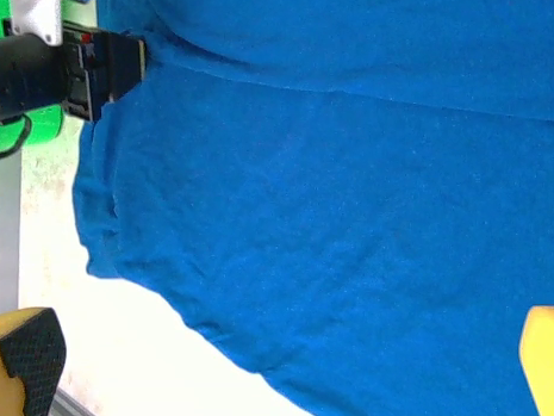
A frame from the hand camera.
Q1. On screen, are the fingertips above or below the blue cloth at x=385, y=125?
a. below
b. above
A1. a

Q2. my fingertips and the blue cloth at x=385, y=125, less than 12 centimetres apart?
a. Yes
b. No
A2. b

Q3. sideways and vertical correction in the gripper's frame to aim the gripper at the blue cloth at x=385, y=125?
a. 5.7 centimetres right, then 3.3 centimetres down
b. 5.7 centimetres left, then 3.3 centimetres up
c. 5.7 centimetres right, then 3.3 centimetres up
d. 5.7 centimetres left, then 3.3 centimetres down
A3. a

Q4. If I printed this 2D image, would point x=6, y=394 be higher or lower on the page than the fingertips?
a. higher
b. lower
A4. b

